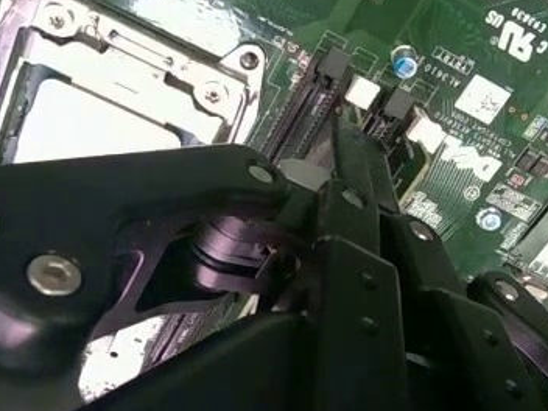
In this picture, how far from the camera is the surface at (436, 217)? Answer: 20 cm
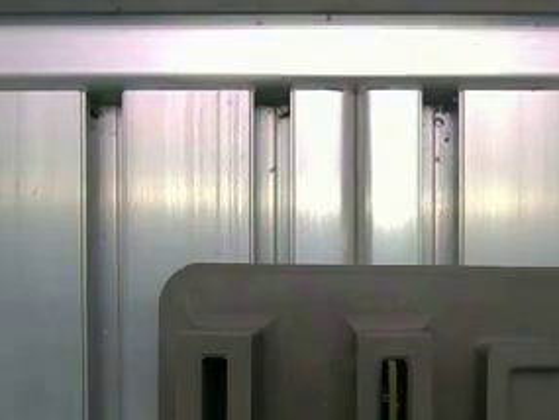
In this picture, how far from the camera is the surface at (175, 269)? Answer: 19 cm
